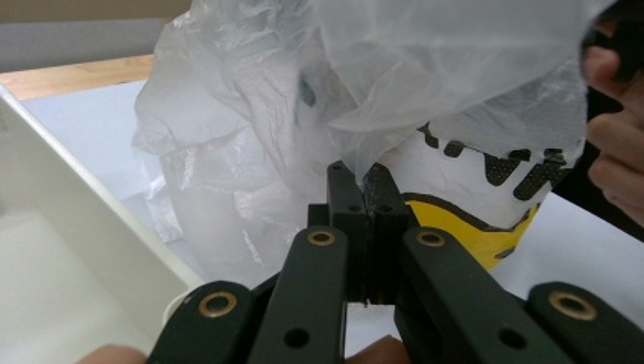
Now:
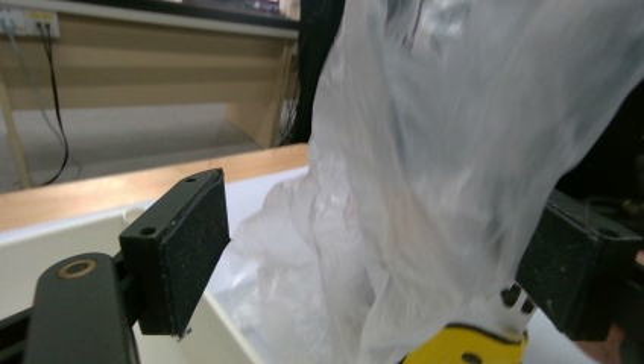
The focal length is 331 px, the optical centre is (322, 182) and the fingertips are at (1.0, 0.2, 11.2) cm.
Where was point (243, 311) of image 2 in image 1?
[169, 220]
